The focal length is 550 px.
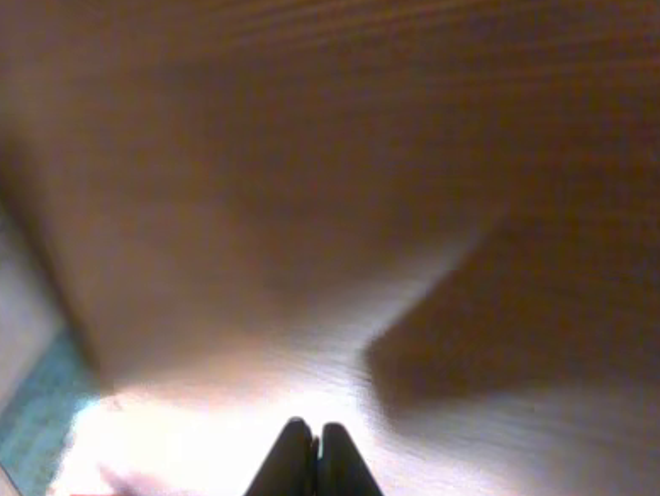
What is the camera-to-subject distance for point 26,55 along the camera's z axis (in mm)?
111

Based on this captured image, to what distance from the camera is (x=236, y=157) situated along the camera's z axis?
0.083 m

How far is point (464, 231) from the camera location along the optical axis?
0.205ft

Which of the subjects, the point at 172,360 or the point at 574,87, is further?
the point at 172,360

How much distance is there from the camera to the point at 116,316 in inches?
6.13

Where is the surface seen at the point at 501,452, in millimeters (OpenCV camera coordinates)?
(24, 29, 78)

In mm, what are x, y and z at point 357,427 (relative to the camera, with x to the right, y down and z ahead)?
(5, 33, 100)

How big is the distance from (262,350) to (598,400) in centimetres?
6.4

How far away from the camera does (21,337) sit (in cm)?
16.1

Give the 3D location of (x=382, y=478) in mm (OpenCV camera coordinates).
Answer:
(10, 43, 104)

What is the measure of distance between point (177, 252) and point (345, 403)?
4.5 centimetres

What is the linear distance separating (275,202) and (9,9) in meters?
0.073

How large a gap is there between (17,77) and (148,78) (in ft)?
0.170

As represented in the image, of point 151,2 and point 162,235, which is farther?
point 162,235

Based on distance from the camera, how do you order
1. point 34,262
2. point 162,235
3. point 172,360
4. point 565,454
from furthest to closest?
point 34,262 > point 172,360 > point 162,235 > point 565,454

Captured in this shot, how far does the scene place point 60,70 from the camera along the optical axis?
4.13 inches

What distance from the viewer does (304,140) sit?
71 millimetres

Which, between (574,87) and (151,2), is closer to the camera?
(574,87)

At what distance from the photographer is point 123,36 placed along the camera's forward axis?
0.282 feet

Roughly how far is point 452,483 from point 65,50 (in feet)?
0.336

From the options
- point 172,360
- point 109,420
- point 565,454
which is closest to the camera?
point 565,454

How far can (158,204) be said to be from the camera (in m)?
0.107
